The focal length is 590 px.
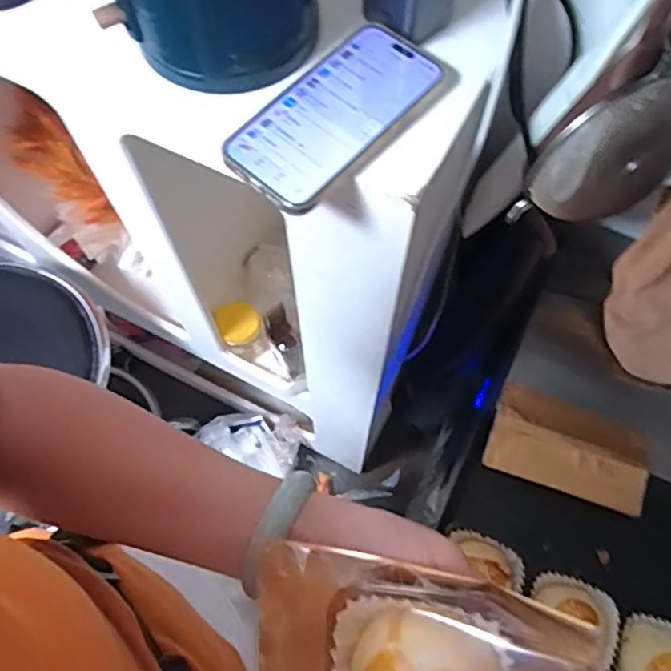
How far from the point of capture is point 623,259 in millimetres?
584

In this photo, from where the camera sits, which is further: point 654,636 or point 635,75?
point 654,636

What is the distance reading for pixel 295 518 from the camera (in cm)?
28.0

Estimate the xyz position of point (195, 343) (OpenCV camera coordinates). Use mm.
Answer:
(-246, 15, 1044)

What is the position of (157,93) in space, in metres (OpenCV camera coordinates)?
(-0.259, -0.352, 0.864)

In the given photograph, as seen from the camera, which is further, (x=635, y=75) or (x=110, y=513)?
(x=635, y=75)

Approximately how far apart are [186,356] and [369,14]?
3.626 ft

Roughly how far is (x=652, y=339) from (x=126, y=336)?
3.729 feet

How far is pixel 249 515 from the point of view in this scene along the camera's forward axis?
28.1cm

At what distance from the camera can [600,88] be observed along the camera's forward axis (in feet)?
1.424

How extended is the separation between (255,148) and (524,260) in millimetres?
348

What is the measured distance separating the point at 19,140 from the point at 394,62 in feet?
2.282

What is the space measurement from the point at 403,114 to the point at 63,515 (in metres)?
0.330

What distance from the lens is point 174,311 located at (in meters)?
1.068

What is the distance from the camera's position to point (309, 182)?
397mm

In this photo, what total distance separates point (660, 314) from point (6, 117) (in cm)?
88.9

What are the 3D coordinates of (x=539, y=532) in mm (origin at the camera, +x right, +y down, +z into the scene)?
(182, 177, 532)

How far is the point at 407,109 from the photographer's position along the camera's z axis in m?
0.414

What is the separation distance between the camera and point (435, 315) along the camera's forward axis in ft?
2.721

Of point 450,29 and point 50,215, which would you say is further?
point 50,215

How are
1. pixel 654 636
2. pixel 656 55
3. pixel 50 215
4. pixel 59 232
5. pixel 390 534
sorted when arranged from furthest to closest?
pixel 50 215 > pixel 59 232 > pixel 654 636 > pixel 656 55 > pixel 390 534

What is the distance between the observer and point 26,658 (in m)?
0.175

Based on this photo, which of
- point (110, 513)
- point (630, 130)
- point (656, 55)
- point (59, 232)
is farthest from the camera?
point (59, 232)
